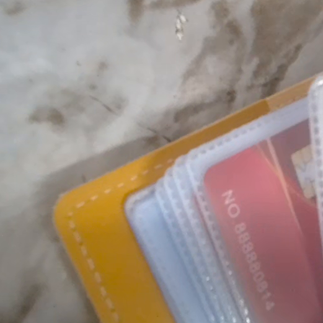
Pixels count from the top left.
**What's the depth to the stitched mustard card holder at (x=104, y=260) (inches)?**
3.5

**Could you check if the glossy red credit card at (x=259, y=260) is closer to the camera than 2 inches? Reply YES or NO.**
NO

**So how far is point (x=23, y=133) from the stitched mustard card holder at (x=104, y=260) (inches)?**
1.2

**If I'm looking through this camera, how far away is point (x=250, y=298) (inches)?**
3.5

**From the camera, how far is point (x=23, y=133) (inches)?**
3.7

**How far is point (x=4, y=149) from me, looking through this camera (inches)?**
3.7

